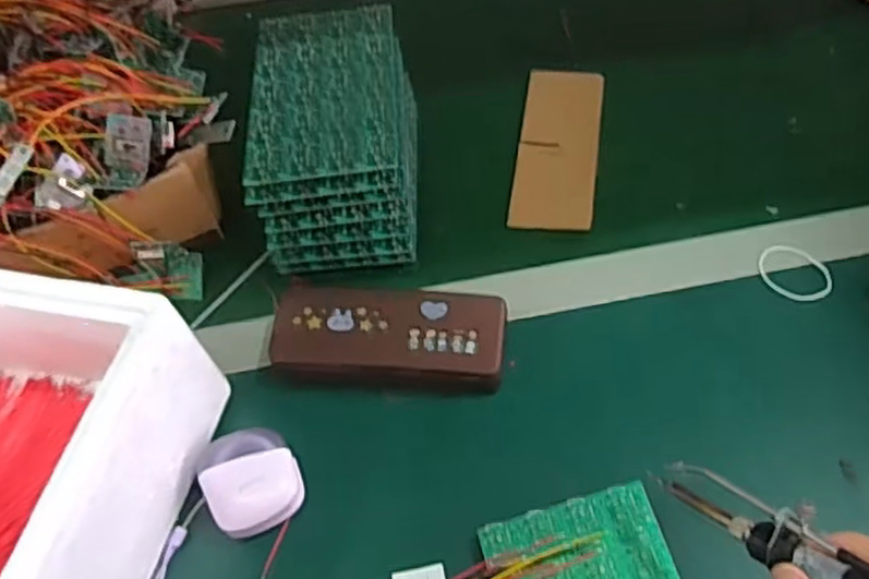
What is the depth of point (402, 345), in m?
0.490
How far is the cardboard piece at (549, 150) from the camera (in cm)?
63.2
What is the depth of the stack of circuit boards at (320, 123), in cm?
57.1
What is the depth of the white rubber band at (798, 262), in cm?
54.2
